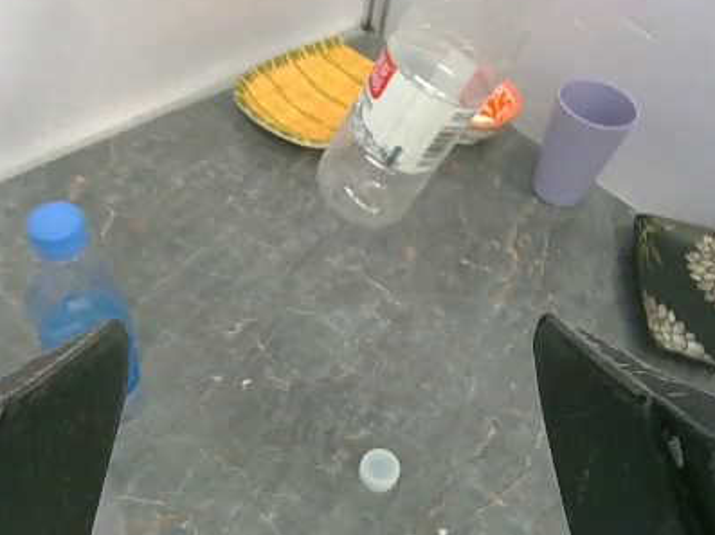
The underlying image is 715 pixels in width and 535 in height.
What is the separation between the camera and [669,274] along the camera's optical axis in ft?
2.48

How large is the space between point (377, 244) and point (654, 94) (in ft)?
1.21

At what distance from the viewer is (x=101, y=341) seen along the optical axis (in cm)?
13.3

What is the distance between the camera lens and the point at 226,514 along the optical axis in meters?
0.54

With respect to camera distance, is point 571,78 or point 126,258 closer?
point 126,258

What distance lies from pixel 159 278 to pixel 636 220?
515 millimetres

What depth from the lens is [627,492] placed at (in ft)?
0.35

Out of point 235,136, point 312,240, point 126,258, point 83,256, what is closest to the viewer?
point 83,256

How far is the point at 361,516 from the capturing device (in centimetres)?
55.2

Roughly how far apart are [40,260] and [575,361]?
0.38 meters

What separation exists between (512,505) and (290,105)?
525 mm

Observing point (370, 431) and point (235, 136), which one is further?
point (235, 136)

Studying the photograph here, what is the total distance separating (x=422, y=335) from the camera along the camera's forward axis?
0.67 meters

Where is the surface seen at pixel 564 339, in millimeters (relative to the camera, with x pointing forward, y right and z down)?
(136, 39, 14)

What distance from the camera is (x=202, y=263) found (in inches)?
27.25

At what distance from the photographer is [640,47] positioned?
791 millimetres

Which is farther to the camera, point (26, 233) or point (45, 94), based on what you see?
point (45, 94)

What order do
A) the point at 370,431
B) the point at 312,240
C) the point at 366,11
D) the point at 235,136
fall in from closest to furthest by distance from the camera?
the point at 370,431
the point at 312,240
the point at 235,136
the point at 366,11

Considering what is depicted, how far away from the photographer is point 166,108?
837 mm

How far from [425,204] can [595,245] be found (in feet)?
0.63

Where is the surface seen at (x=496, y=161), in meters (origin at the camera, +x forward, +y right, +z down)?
(0.858, 0.168, -0.129)

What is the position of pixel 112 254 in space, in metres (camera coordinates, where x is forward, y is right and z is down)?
(0.683, -0.240, -0.013)

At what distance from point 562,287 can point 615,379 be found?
0.65m
